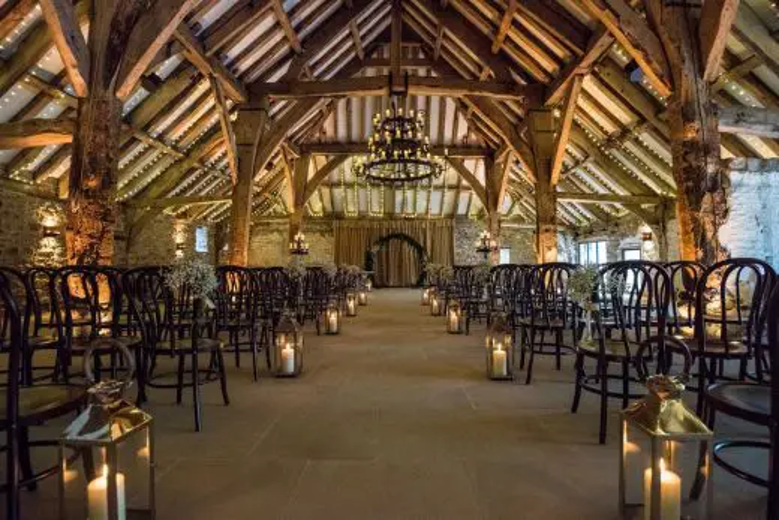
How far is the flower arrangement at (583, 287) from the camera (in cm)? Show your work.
Edges: (591, 265), (583, 307)
Actual size ≈ 30.0 cm
Apparent size = √((591 − 583)² + (307 − 265)²) = 43 px
Focal length ≈ 460 px
Distance = focal length × actual size / apparent size = 460 × 30.0 / 43 = 320.9 cm
